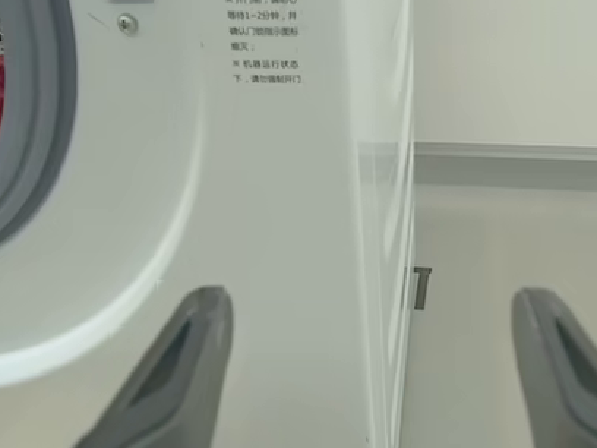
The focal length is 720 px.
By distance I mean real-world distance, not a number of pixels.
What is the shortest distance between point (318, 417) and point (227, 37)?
219mm

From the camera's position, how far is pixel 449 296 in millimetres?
827

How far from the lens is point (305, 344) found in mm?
375

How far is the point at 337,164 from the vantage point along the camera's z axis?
0.318m

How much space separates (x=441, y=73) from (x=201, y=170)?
0.656 metres

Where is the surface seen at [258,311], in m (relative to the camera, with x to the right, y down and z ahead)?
(-0.021, 0.045, 0.368)

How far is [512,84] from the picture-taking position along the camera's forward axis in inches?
35.79

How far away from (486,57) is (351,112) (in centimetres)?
65.2

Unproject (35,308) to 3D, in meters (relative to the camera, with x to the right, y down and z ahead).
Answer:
(-0.149, 0.048, 0.411)

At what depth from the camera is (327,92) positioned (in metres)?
0.301

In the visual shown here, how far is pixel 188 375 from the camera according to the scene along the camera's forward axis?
89 millimetres

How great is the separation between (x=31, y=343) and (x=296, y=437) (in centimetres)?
16.5

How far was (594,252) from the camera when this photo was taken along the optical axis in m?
0.876

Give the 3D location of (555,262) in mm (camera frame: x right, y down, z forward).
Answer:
(318, 46, 863)

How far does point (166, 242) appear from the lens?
363mm

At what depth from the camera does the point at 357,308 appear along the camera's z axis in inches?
14.12
